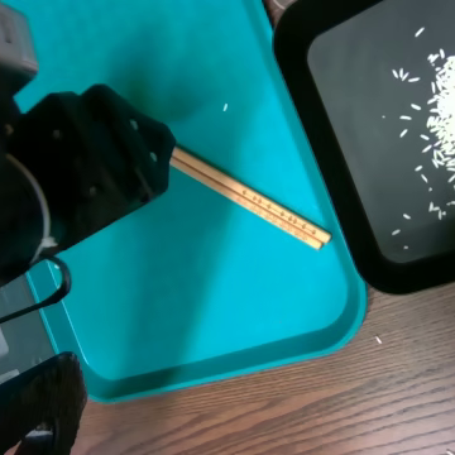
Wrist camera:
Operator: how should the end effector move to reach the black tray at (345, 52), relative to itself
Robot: Right by 1.7 inches, then up by 2.5 inches, then forward by 8.7 inches.
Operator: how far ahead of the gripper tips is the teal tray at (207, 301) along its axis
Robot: About 8.2 inches.
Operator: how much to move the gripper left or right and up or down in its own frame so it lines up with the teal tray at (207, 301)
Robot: Left by 2.3 inches, then down by 4.9 inches.
